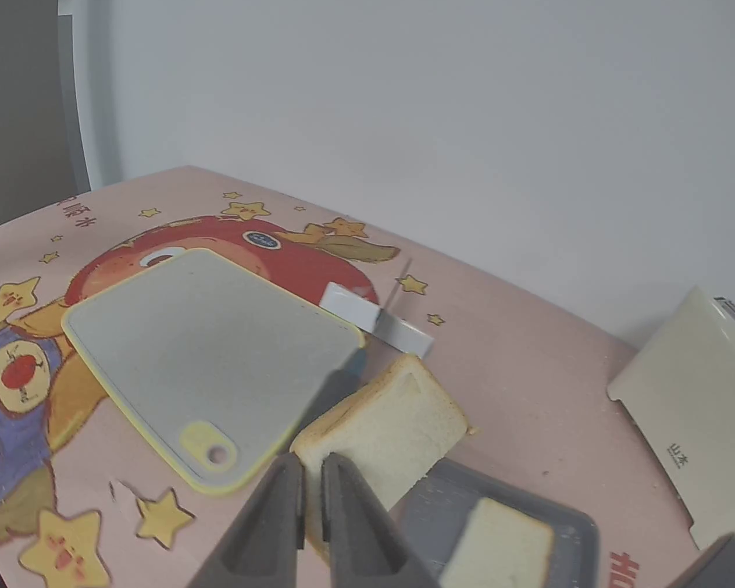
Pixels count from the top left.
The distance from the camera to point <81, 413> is 15.1cm.
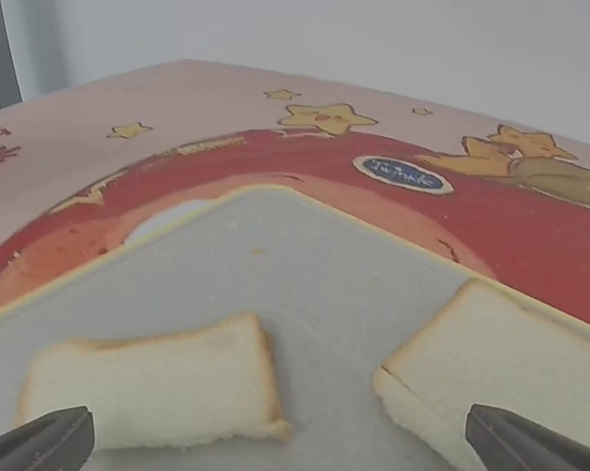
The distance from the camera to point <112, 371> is 11.0cm.
